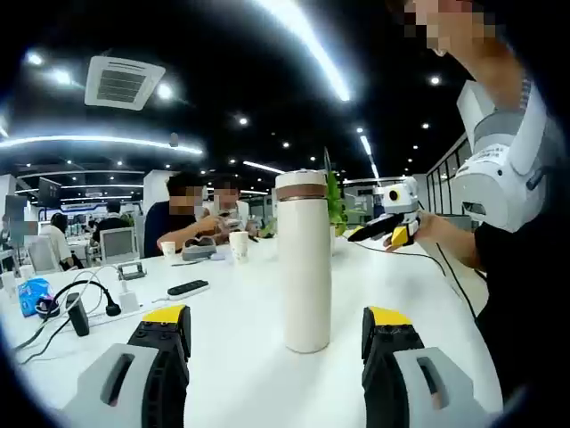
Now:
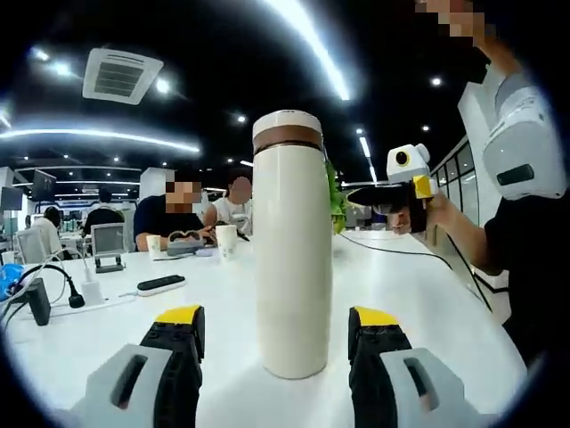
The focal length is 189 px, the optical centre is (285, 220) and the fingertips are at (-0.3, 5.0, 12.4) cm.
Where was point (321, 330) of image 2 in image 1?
[328, 315]
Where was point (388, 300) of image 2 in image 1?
[382, 294]
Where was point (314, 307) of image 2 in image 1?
[321, 303]
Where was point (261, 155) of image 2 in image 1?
[283, 204]
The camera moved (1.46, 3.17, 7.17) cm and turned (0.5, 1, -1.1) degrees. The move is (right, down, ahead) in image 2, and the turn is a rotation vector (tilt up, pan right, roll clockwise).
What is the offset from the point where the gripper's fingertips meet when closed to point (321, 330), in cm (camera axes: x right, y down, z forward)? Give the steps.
Match in image 1: (328, 315)
Lens distortion: too large to triangulate
Estimated depth ≈ 13.2 cm
Right of the camera ≈ 2.9 cm
Down from the camera ≈ 8.9 cm
From the fingertips = (right, down, depth) - fingertips = (2.9, 8.9, 13.2) - (-0.3, 5.0, 12.4) = (3.2, 3.9, 0.8) cm
Between the fingers? no
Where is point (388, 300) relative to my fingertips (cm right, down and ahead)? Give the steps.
Match in image 1: (382, 294)
Lens distortion: too large to triangulate
Estimated depth ≈ 25.8 cm
Right of the camera ≈ 17.0 cm
Down from the camera ≈ 13.3 cm
From the fingertips = (right, down, depth) - fingertips = (17.0, 13.3, 25.8) - (-0.3, 5.0, 12.4) = (17.3, 8.3, 13.4) cm
Between the fingers? no
